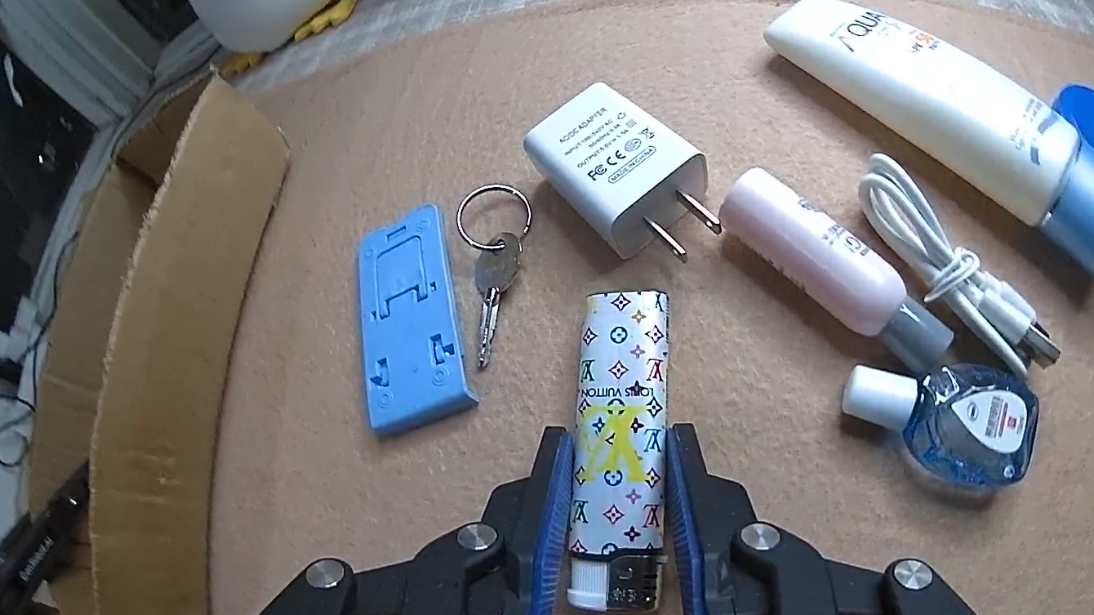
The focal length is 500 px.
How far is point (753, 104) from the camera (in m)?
0.16
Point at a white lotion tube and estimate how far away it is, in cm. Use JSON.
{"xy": [993, 132], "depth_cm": 11.4}
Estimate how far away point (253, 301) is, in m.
0.19
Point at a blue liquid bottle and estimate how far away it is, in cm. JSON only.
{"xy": [966, 420], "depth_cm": 10.0}
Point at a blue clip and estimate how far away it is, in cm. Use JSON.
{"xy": [417, 383], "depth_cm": 14.4}
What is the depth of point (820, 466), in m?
0.12
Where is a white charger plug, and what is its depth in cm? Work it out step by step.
Position in the image: (630, 176)
Edges: (585, 220), (675, 133)
Size in pixels = √((675 - 585)² + (220 - 133)²) = 125 px
True size ≈ 3.6 cm
Depth = focal length · true size / size in pixels = 500 · 3.6 / 125 = 14.4 cm
